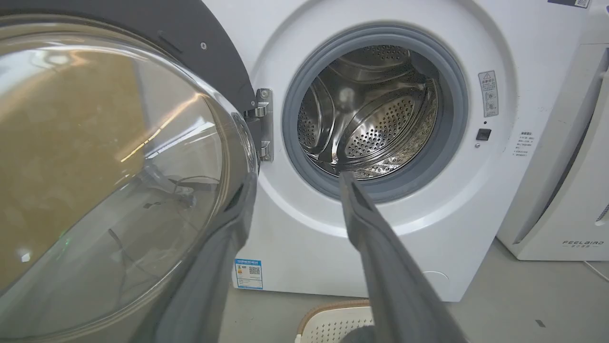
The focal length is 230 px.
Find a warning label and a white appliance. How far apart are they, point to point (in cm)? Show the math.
Warning label: pixel (487, 79), depth ≈ 37.6 cm
White appliance: pixel (553, 229), depth ≈ 66.0 cm
Offset across the image ≈ 56.4 cm
Depth offset = 66.0 − 37.6 = 28.4 cm
Straight-line distance = √(offset across the image² + depth offset²) = √(56.4² + 28.4²) = 63.1 cm
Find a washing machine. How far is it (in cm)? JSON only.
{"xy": [394, 103], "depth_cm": 73.7}
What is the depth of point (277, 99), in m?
0.418
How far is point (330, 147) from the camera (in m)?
0.840
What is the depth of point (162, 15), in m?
0.223
